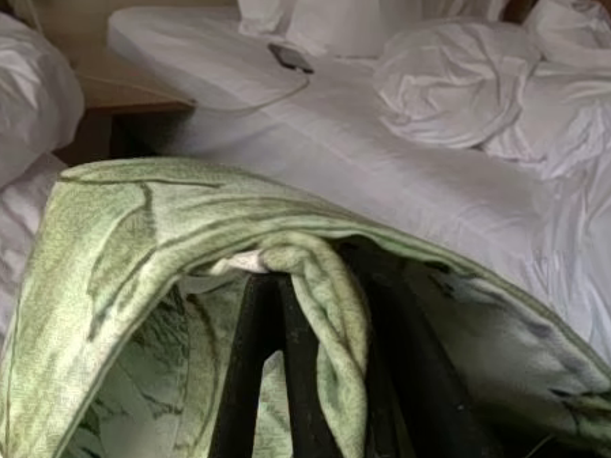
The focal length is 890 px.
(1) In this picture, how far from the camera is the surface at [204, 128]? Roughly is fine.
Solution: approx. 189 cm
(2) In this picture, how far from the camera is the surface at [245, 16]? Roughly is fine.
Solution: approx. 211 cm
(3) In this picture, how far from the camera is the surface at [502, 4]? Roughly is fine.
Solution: approx. 234 cm
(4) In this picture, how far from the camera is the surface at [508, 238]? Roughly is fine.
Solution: approx. 141 cm
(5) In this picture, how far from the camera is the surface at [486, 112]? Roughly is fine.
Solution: approx. 169 cm
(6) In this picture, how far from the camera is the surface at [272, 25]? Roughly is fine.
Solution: approx. 208 cm
